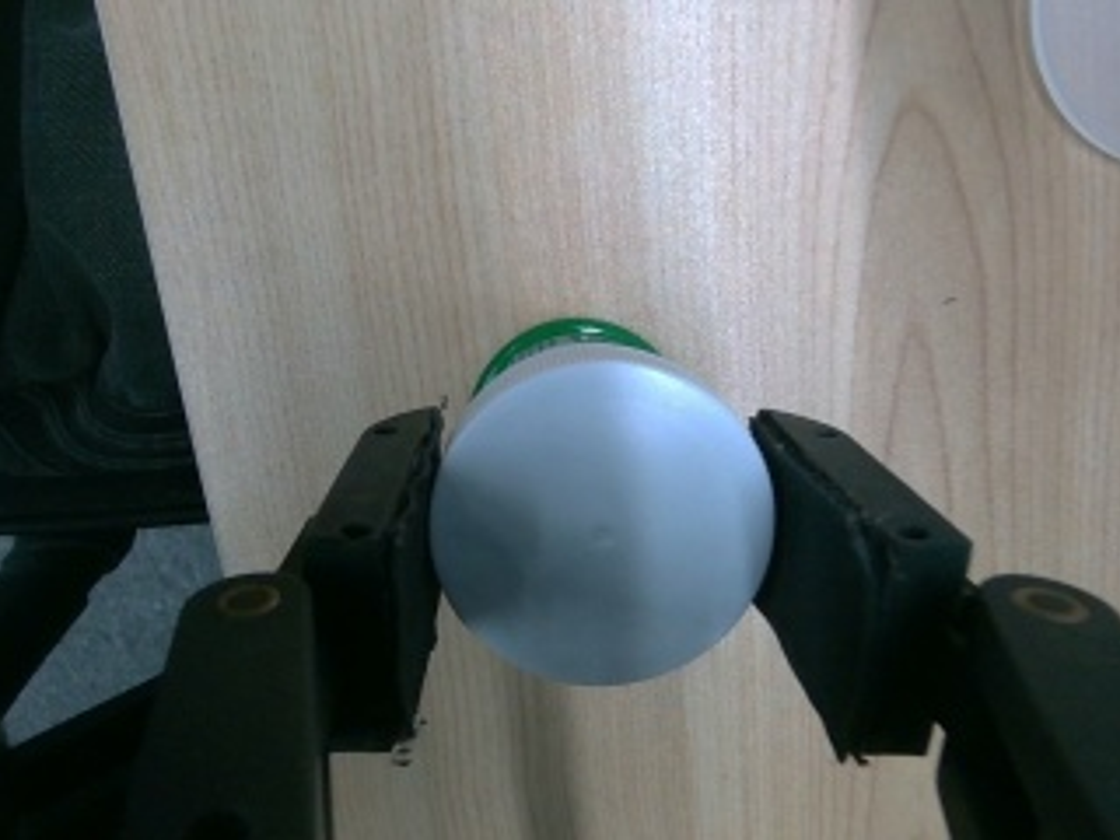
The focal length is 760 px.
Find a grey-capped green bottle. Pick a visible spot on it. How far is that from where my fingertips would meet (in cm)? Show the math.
Where the fingertips would meet: at (590, 463), depth ≈ 11.2 cm
Grey-capped green bottle: at (596, 533), depth ≈ 8.2 cm
Ahead = object depth − fingertip depth = 8.2 − 11.2 = -3.0 cm
Right of the fingertips ≈ -0.2 cm
Down from the fingertips ≈ 0.6 cm
Total distance = √(ahead² + right² + down²) = √((-3.0)² + (-0.2)² + 0.6²) = 3.1 cm
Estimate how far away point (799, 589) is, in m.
0.083
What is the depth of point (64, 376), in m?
0.251
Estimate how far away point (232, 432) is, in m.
0.141
